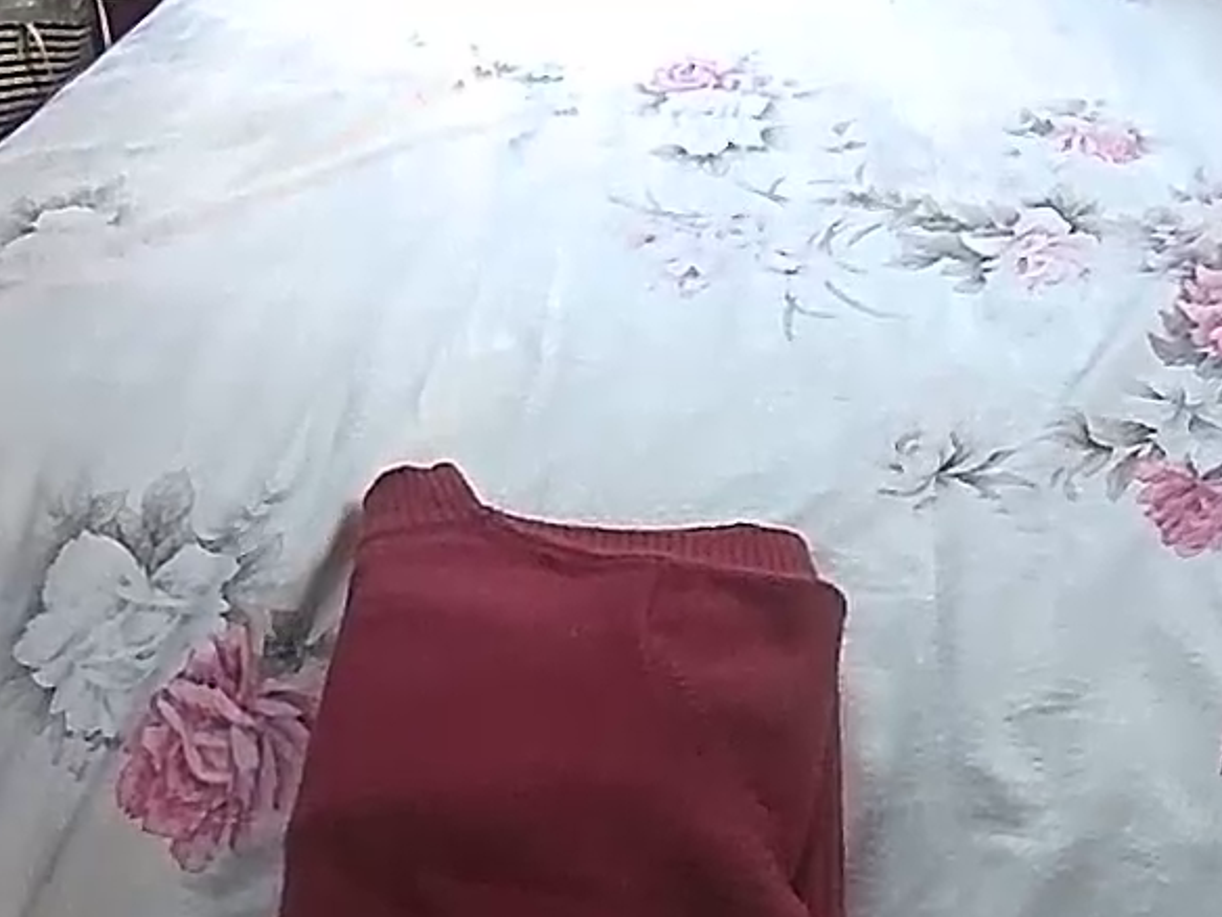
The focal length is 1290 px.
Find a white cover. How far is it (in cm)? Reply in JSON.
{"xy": [938, 256], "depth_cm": 97.4}
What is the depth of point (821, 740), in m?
0.579
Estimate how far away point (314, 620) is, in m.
0.648
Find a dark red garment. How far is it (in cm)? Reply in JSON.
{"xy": [568, 815], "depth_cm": 52.8}
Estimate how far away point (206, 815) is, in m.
0.563
